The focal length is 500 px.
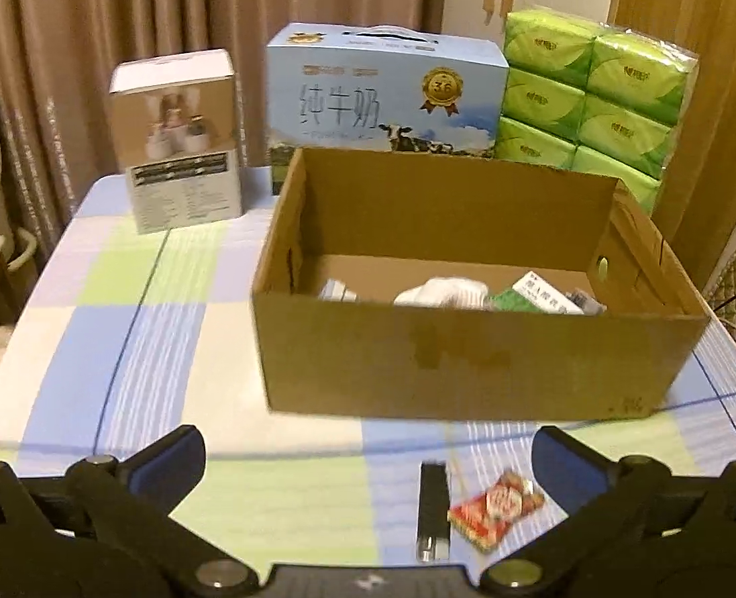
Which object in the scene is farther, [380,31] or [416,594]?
[380,31]

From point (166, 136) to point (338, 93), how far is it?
200mm

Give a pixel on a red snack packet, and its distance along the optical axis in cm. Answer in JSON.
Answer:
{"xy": [494, 507], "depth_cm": 32.5}

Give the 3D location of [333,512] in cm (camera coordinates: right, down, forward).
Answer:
(-2.5, 15.2, 33.4)

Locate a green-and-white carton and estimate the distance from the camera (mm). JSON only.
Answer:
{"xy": [545, 295], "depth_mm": 444}

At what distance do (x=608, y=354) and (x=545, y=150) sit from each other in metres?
0.438

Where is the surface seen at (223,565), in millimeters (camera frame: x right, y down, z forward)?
(-20, 37, 60)

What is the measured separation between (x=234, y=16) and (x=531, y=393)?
1.296m

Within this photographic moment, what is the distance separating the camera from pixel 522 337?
12.72 inches

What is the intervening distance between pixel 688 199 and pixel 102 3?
5.007 feet

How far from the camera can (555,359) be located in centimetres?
33.9

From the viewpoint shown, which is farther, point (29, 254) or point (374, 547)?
point (29, 254)

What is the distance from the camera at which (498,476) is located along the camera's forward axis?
36.2 cm

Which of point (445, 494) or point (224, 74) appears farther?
point (224, 74)

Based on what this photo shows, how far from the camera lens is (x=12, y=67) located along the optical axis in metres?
1.072

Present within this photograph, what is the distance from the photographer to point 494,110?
0.536m

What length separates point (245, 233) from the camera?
0.576 m

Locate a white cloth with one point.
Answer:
[441,292]

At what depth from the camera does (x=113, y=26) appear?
1.133 metres

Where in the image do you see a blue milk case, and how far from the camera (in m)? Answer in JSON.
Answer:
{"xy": [384, 90], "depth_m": 0.535}

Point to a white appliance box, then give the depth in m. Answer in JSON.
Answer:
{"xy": [176, 144], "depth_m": 0.503}

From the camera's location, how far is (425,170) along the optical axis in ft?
1.555

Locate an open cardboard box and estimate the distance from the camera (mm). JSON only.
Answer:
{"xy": [478, 352], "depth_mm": 335}
